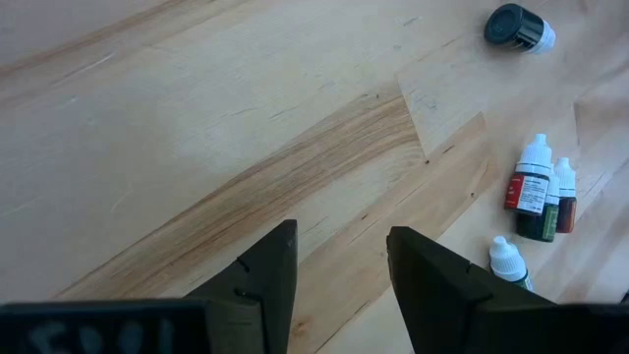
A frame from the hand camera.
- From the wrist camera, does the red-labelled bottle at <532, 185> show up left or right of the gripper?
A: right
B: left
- A: right
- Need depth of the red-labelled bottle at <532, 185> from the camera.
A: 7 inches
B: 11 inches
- A: 7 inches
